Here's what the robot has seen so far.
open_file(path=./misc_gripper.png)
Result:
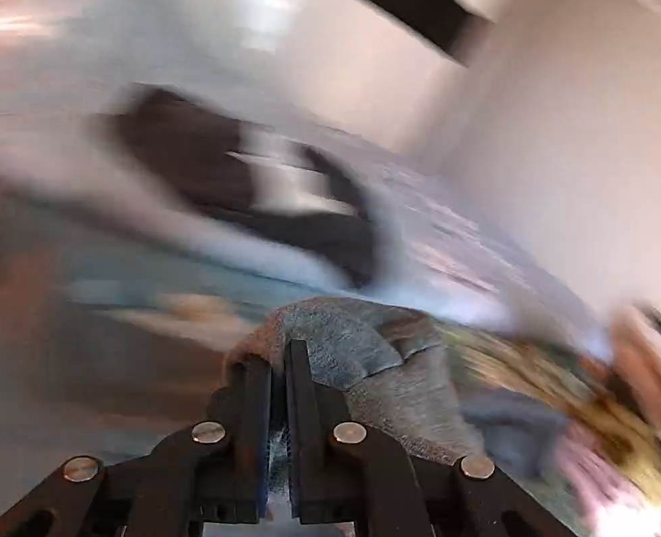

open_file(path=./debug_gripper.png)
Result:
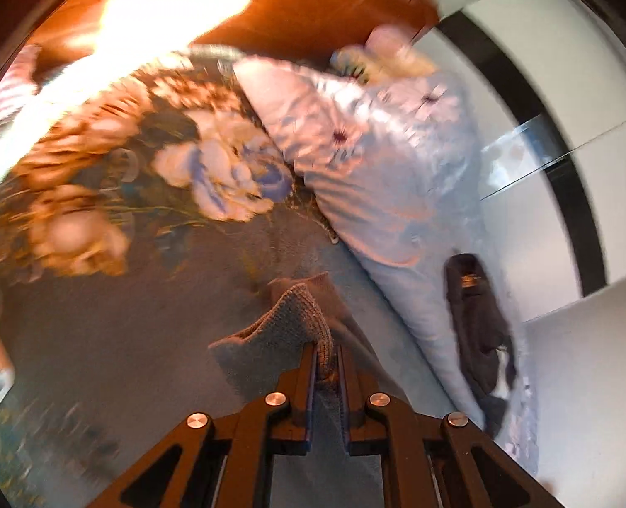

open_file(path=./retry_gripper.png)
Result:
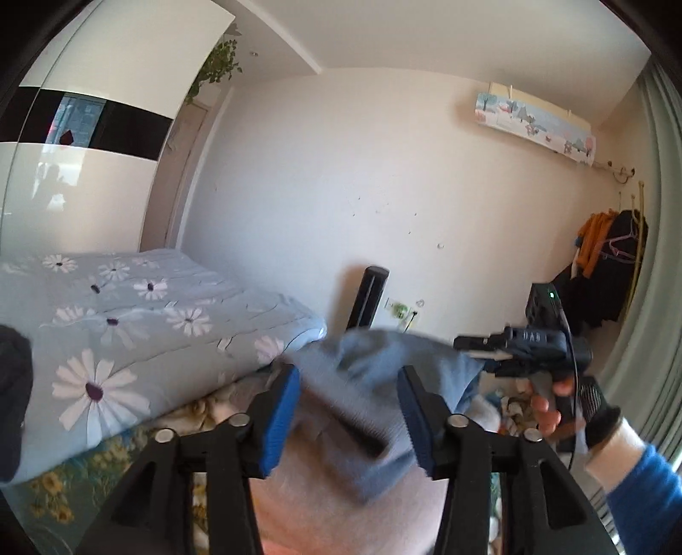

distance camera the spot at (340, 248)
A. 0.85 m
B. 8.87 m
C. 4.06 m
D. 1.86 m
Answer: D.
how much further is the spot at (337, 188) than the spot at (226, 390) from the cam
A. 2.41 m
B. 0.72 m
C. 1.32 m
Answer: C.
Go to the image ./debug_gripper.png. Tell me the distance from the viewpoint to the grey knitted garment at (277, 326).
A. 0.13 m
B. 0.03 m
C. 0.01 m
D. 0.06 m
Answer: A.
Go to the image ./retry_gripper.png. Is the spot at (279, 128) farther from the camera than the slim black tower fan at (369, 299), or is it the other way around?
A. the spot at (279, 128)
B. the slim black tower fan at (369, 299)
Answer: A.
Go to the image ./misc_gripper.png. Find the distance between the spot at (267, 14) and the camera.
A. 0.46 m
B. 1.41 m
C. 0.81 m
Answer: B.
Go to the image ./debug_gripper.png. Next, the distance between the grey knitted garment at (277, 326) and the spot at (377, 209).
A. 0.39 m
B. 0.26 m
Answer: B.
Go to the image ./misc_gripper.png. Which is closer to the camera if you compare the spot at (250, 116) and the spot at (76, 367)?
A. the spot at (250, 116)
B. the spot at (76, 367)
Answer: B.
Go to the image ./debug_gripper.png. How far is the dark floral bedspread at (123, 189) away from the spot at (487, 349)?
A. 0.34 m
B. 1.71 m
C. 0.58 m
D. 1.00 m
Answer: C.
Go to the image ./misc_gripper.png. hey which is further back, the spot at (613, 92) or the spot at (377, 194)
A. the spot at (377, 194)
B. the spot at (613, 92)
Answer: B.
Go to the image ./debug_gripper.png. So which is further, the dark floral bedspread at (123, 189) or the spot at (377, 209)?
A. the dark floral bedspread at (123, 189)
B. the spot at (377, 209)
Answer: B.
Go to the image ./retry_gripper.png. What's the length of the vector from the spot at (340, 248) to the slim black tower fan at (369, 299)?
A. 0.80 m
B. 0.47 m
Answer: B.
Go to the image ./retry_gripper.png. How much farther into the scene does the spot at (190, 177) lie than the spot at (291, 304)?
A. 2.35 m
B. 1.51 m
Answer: B.
